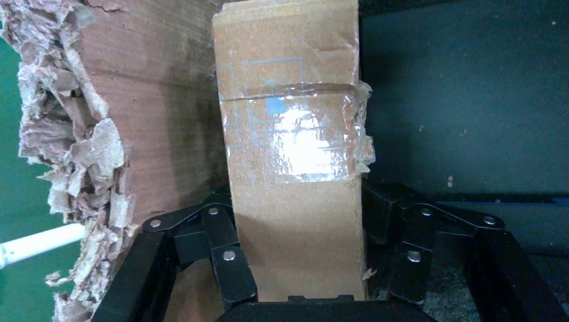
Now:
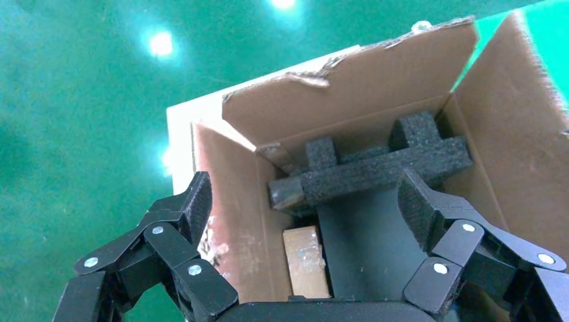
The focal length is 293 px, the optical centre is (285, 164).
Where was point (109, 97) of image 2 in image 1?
out of view
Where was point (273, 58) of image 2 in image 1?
out of view
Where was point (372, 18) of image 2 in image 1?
out of view
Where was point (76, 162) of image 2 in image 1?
out of view
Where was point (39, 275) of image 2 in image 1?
out of view
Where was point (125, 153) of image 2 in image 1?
out of view
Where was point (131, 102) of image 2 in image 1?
out of view
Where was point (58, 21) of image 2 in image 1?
out of view
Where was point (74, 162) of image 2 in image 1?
out of view
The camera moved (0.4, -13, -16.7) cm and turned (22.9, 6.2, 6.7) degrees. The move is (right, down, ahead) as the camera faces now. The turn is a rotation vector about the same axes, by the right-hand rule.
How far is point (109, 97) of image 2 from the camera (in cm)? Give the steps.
Match in image 1: out of view, so can't triangulate
Depth by eye ≈ 53.8 cm
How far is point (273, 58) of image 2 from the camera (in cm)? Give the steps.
Match in image 1: out of view, so can't triangulate
Depth by eye ≈ 47.6 cm
